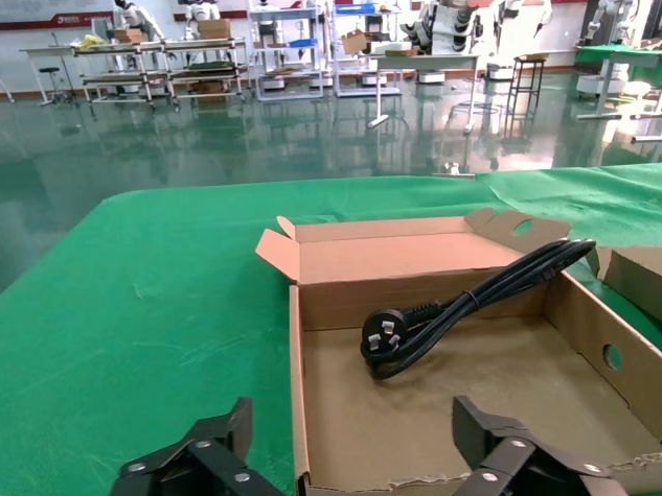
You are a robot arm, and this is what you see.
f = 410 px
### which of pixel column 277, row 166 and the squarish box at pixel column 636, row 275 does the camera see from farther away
That's pixel column 277, row 166.

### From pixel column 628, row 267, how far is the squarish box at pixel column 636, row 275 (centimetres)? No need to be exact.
Estimated: 1 cm.

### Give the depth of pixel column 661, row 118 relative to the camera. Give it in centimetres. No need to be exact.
About 361 cm.

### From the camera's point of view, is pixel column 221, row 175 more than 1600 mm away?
yes

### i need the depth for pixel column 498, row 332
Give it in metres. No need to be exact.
It's roughly 0.38 m from the lens.

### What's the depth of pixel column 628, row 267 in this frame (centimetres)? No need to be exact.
It's 40 cm away.

